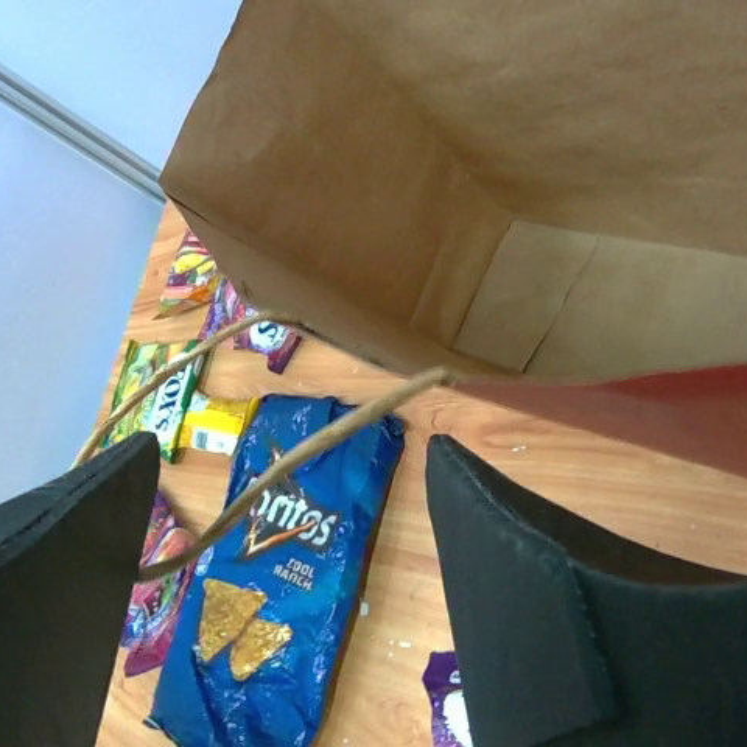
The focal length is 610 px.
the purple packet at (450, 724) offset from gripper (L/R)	right 8 cm
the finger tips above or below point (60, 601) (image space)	above
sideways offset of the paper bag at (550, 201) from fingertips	right 16 cm
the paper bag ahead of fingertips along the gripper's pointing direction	26 cm
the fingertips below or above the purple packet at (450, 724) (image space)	above
